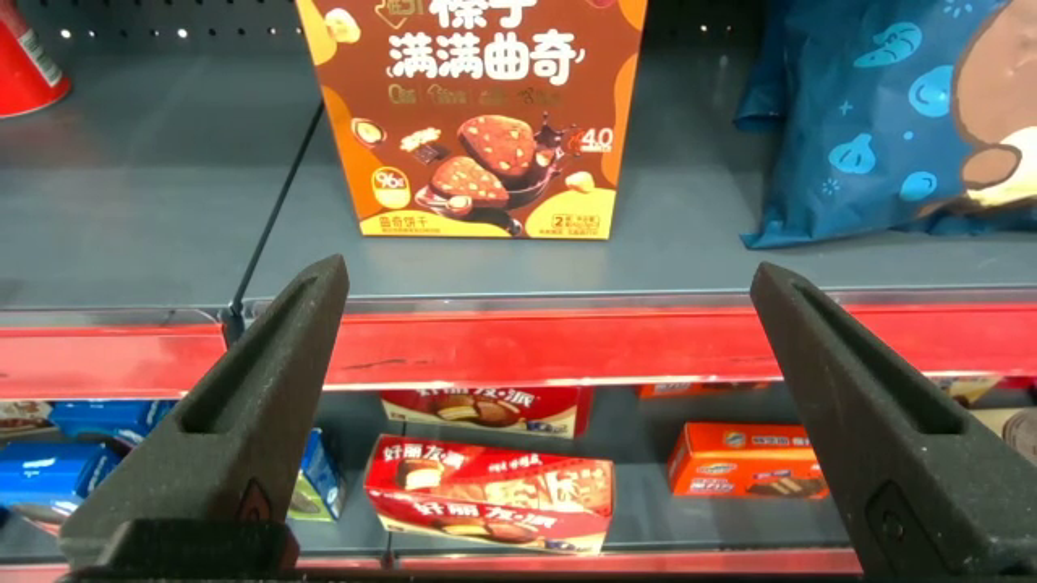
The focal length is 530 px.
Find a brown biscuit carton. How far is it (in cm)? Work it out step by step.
Position in the image: (478, 112)
Opposite edges: (329, 119), (627, 119)
Apparent span = 627 - 329 = 298 px
Physical span ≈ 13.3 cm
Depth = focal length * physical span / apparent span = 530 * 13.3 / 298 = 23.7 cm
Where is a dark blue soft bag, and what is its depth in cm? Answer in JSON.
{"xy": [908, 112], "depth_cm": 23.0}
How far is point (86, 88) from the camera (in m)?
0.399
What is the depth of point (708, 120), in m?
0.369
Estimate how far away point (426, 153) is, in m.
0.248
